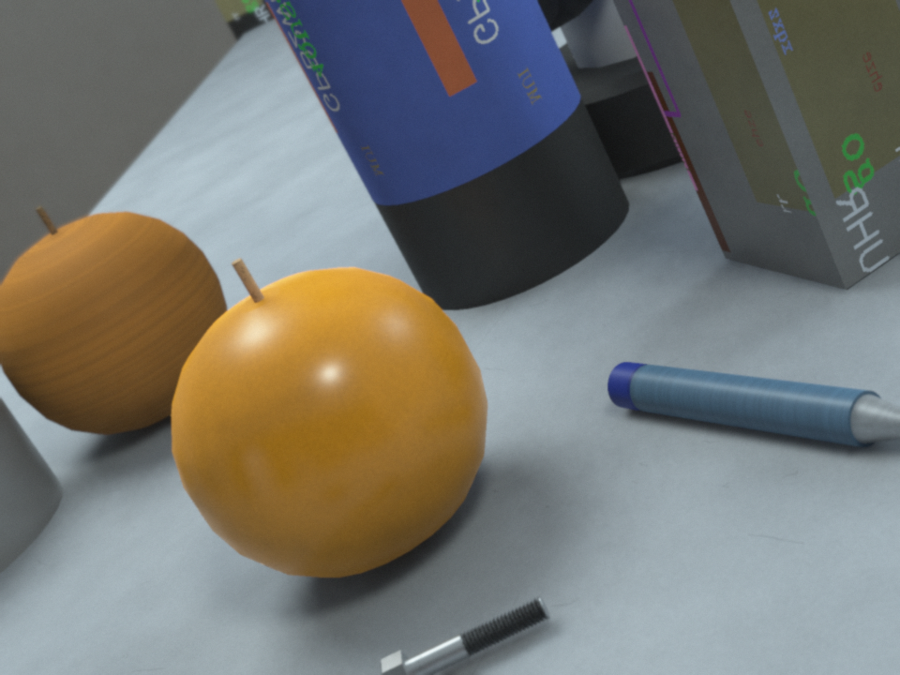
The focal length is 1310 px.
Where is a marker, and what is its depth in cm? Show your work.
Location: (757, 403)
Edge pixels: (751, 429), (757, 377)
Size in the image = sqrt((757 - 751)^2 + (429 - 377)^2) = 52 px
Actual size: about 1.1 cm
Depth = focal length * actual size / size in the image = 1310 * 1.1 / 52 = 27.7 cm
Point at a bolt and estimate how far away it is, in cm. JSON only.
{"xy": [467, 642], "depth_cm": 25.3}
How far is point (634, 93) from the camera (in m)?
0.436
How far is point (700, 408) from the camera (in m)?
0.285
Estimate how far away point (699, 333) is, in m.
0.331
